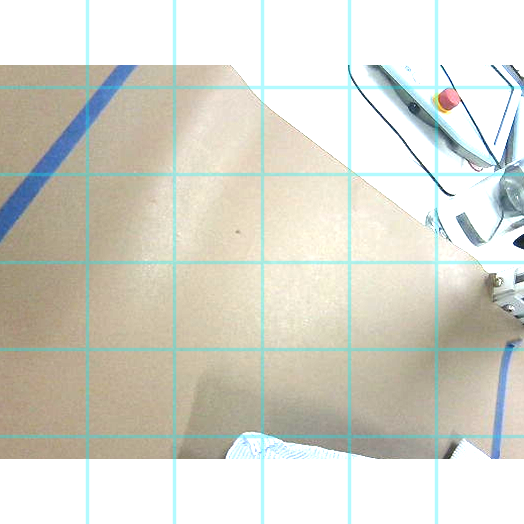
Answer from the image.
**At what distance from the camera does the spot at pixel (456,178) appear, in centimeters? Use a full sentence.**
The distance from the camera to the spot at pixel (456,178) is 66.4 cm.

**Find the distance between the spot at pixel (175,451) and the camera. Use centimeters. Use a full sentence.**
The camera is separated from the spot at pixel (175,451) by 26.0 cm.

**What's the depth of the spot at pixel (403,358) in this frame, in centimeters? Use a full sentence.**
From the lens, the spot at pixel (403,358) is about 36.6 cm away.

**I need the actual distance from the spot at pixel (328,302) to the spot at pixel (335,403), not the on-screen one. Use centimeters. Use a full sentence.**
The spot at pixel (328,302) and the spot at pixel (335,403) are 7.3 cm apart.

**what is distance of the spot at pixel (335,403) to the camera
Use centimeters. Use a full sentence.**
The distance between the lens and the spot at pixel (335,403) is 32.2 cm.

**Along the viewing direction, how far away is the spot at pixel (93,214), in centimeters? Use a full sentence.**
In camera coordinates, the spot at pixel (93,214) has a depth of 28.1 cm.

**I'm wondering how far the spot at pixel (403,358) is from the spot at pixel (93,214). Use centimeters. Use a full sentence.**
The segment joining the spot at pixel (93,214) and the spot at pixel (403,358) has a length of 25.1 cm.

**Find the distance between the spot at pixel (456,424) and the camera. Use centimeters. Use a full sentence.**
In camera coordinates, the spot at pixel (456,424) has a depth of 37.1 cm.

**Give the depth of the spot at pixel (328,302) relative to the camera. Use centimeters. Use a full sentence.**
From the viewpoint of this photo, the spot at pixel (328,302) is 34.7 cm away.

